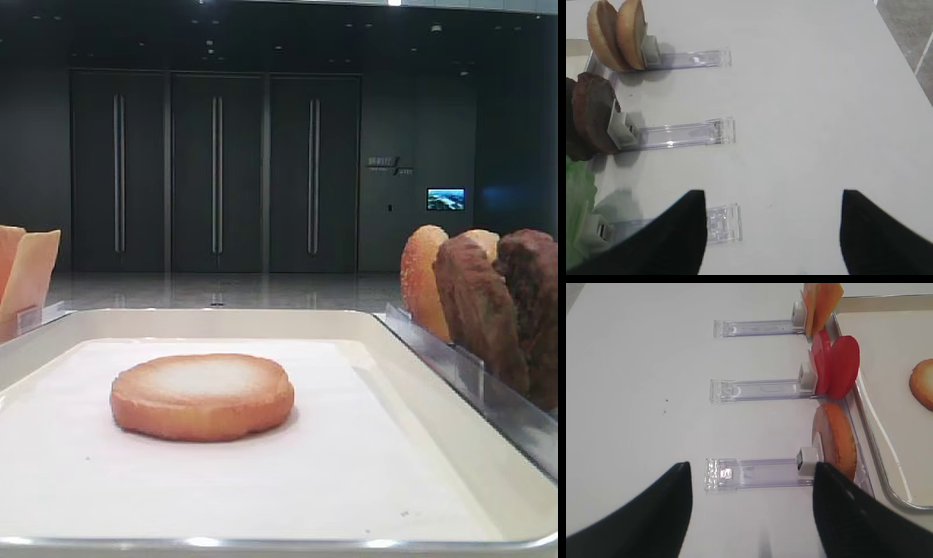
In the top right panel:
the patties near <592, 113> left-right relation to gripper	left
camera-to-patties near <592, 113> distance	28.4 cm
